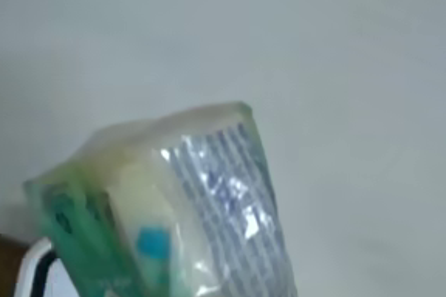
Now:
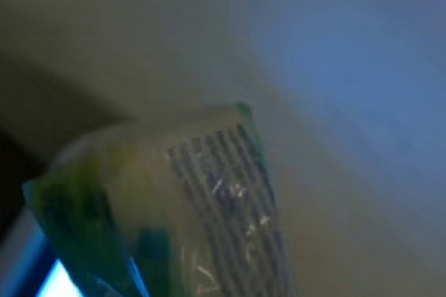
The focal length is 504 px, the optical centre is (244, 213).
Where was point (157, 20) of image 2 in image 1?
[55, 151]
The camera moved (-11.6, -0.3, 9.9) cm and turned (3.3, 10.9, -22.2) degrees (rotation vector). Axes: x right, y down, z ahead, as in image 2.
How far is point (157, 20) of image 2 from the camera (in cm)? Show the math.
Match in image 1: (55, 151)
Lens distortion: small
Without the rotation = (55, 151) rotated by (-3.3, -10.9, 22.2) degrees = (-23, 84)
Parallax in x = -23 - 157 = -180 px
Pixels from centre = -23 - 244 = -267 px
Depth = (focal length * move right - pixels from centre * move ahead) / parallax = (504 * (-11.6) - (-267) * 9.9) / (-180) = (-5846.4 - (-2643.3)) / (-180) = -3203.1 / (-180) = 17.8 cm
